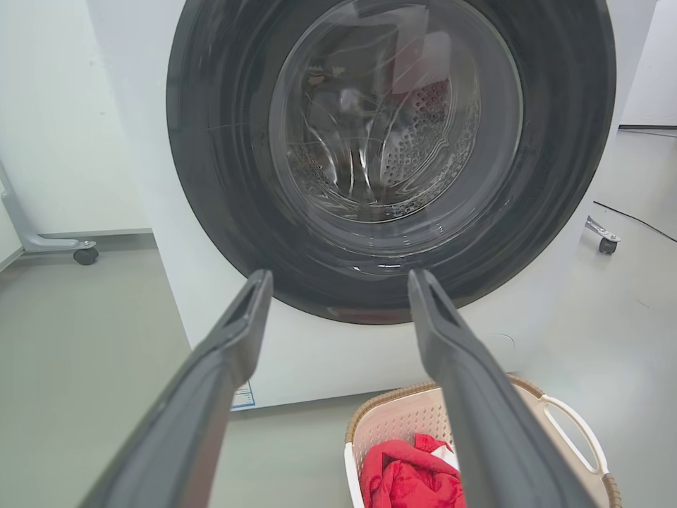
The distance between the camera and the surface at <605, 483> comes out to 0.370 m.
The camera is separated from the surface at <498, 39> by 0.360 m.
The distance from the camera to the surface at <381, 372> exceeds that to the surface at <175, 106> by 0.262 m.
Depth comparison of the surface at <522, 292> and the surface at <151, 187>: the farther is the surface at <522, 292>.
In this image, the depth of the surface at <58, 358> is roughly 0.722 m.
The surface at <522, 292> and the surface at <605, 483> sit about 0.271 m from each other.
